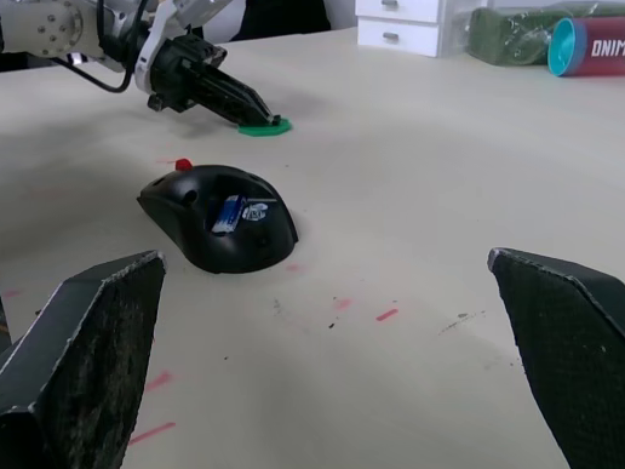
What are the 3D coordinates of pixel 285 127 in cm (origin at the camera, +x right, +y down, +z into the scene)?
(-2.5, -9.3, 40.9)

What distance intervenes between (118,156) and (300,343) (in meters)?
0.26

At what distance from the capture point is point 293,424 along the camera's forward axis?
15.1cm

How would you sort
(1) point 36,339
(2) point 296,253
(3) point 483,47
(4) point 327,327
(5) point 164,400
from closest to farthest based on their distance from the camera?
1. (1) point 36,339
2. (5) point 164,400
3. (4) point 327,327
4. (2) point 296,253
5. (3) point 483,47

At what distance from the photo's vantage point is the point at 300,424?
0.15 m

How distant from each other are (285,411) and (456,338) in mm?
74

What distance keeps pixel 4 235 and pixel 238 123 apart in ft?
0.71

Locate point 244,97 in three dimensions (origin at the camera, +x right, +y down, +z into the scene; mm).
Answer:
(-61, -120, 408)

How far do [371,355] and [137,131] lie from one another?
1.081 ft

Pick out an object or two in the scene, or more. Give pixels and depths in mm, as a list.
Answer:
- blue-capped tube (612, 44): 558 mm

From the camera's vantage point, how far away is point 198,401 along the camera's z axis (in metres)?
0.16

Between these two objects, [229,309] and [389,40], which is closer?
[229,309]

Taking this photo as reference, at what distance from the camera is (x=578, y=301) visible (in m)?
0.08

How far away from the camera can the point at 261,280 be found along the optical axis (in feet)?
0.73

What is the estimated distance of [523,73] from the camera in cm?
61.4

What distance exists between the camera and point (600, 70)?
22.68 inches

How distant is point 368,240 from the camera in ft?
0.84

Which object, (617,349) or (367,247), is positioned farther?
(367,247)
